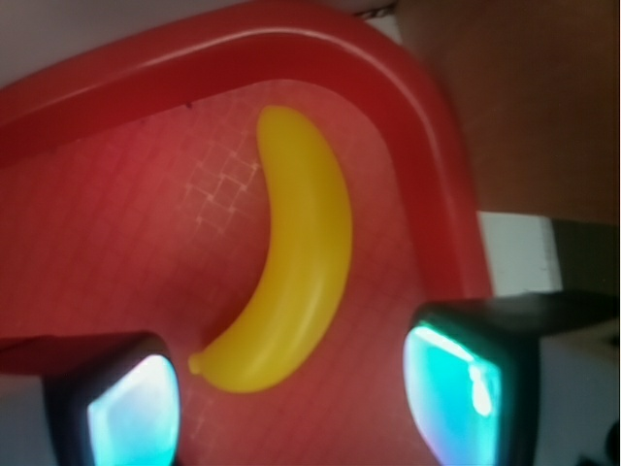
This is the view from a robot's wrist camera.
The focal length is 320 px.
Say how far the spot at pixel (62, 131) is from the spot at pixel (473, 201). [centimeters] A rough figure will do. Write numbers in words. fourteen centimetres
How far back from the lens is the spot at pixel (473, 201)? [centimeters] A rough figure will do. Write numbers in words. eleven centimetres
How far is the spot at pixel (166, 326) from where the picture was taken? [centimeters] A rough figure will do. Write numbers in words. twelve centimetres
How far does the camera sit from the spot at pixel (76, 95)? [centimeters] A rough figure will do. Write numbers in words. ten centimetres
